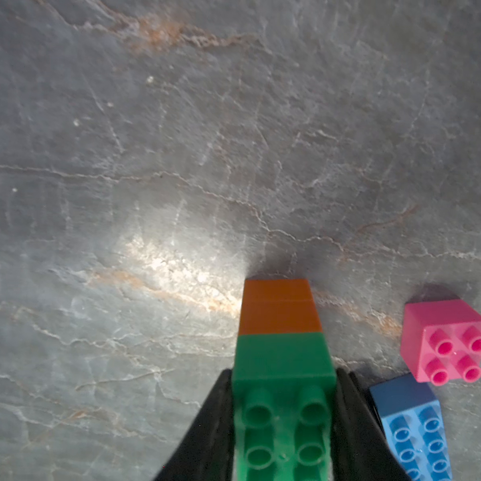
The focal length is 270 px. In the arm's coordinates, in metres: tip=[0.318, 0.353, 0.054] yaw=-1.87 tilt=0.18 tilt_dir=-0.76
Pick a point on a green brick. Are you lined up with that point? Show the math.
Green brick: at (283, 357)
Going straight down, the gripper lands at: (280, 387)
Gap right in the image ≈ 0.001 m
Gap up in the image ≈ 0.015 m
Image right, in the arm's axes = (cos(yaw), sin(yaw)) = (cos(-1.87), sin(-1.87)) = (-0.295, -0.956)
Image up, in the arm's axes = (-sin(yaw), cos(yaw)) = (0.956, -0.295)
Move = gap right × image right + gap up × image up = 0.001 × (-0.295, -0.956) + 0.015 × (0.956, -0.295) = (0.014, -0.005) m
New position = tip + move = (0.318, 0.353) + (0.014, -0.005) = (0.332, 0.348) m
Length of the move = √(0.014² + (-0.005)²) = 0.015 m
Lined up (within 0.02 m)? 0.015 < 0.02, so yes
